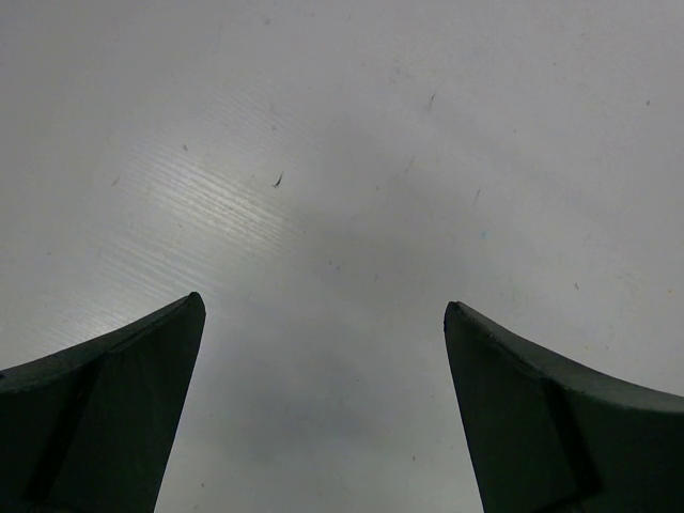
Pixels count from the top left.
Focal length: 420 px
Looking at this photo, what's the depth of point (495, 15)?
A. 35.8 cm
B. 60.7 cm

A.

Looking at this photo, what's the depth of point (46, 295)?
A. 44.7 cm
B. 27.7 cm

B.

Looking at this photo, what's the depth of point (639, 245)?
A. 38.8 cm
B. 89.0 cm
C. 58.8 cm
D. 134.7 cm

A.

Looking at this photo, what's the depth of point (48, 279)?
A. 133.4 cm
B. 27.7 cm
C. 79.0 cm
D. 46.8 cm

B.

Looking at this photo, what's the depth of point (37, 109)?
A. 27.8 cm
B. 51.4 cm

A.

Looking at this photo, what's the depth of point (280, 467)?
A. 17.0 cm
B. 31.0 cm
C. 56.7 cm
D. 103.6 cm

B.

